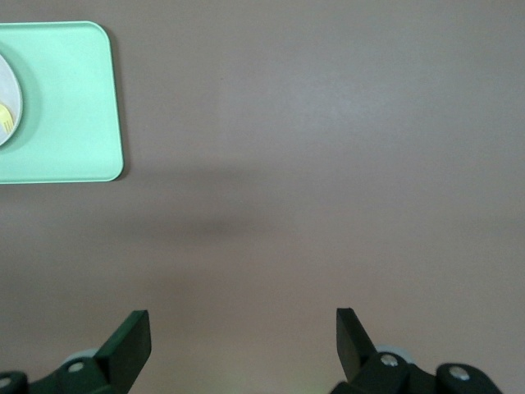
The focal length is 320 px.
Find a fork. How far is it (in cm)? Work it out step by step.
Pixel: (6, 119)
Opposite edges: (6, 108), (6, 133)
Apparent size = 133 - 108 = 25 px
Actual size: about 4.2 cm
Distance from the camera = focal length * actual size / apparent size = 320 * 4.2 / 25 = 53.8 cm
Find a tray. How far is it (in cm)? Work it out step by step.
Pixel: (66, 139)
Opposite edges: (58, 22), (61, 182)
Apparent size = sqrt((61 - 58)^2 + (182 - 22)^2) = 160 px
Actual size: about 26.7 cm
Distance from the camera = focal length * actual size / apparent size = 320 * 26.7 / 160 = 53.4 cm
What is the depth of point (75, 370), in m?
0.101
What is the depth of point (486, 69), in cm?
51.6
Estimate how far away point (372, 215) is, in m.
0.570
